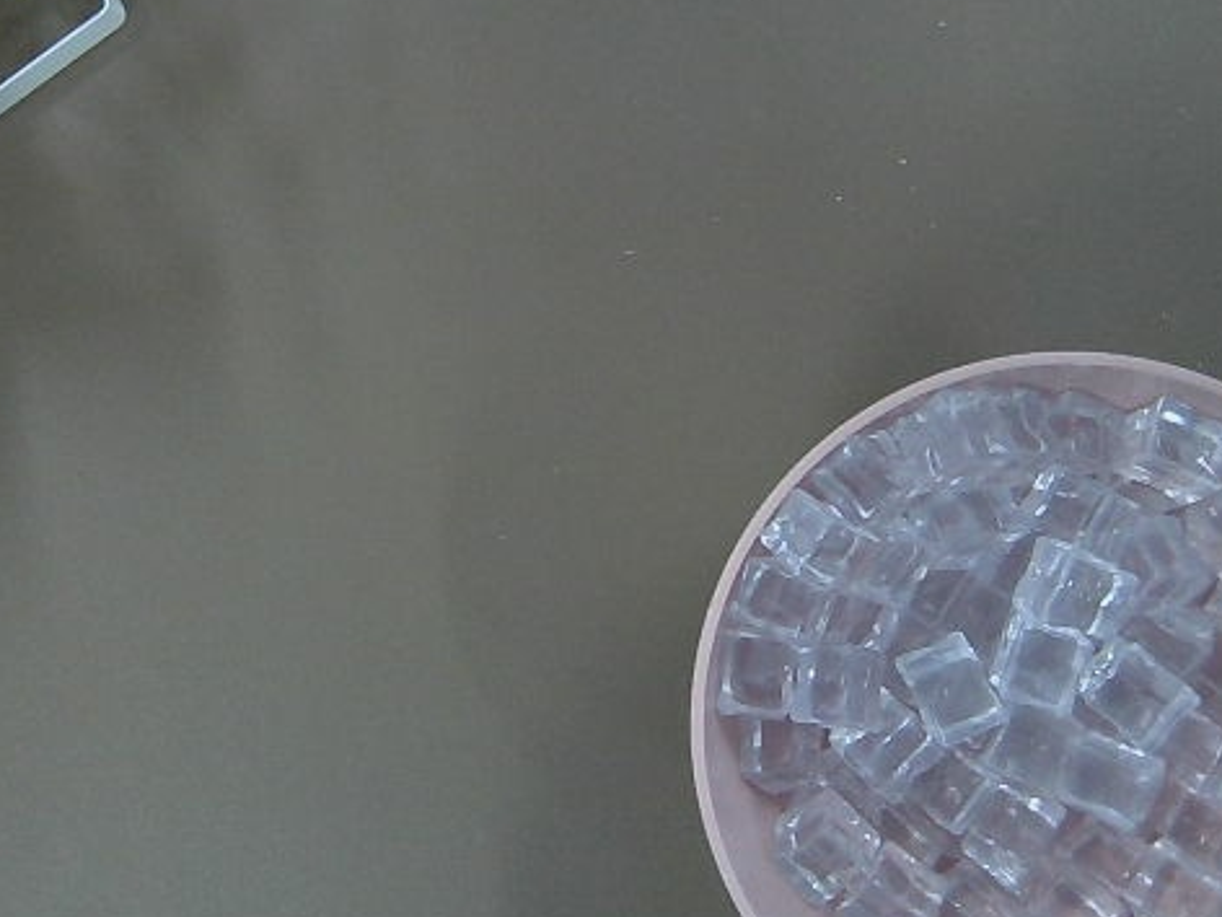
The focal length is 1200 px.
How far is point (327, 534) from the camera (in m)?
0.427
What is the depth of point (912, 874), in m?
0.356
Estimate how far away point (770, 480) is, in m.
0.416
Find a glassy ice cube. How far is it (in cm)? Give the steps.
Location: (1067, 586)
Edge pixels: (1022, 575), (1132, 605)
Size in the image = √((1132 − 1022)² + (605 − 575)²) = 114 px
Real size ≈ 3.2 cm
Distance = focal length × real size ÷ size in the image = 1200 × 3.2 ÷ 114 = 33.7 cm
